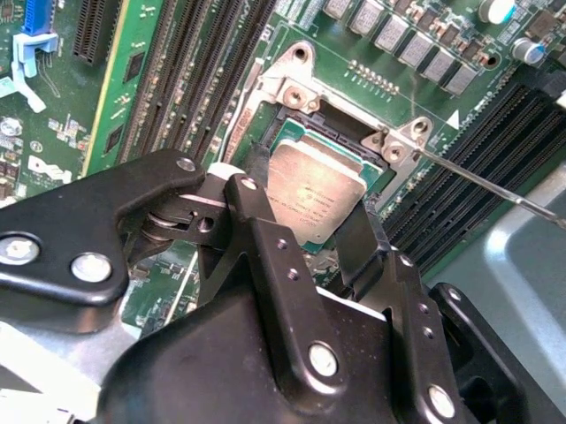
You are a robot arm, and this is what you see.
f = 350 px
Can you tell how far pixel x=468, y=343 is from the camera? Give it in cm.
Answer:
about 10.1 cm
Can you tell how far pixel x=104, y=149 is from the camera? Give it in cm.
Answer:
about 12.7 cm
Can you tell how far pixel x=241, y=153 is from the camera? Give it in cm.
Answer:
about 14.9 cm
Can you tell how far pixel x=253, y=33 is from the camera? Give it in cm.
Answer:
about 12.2 cm
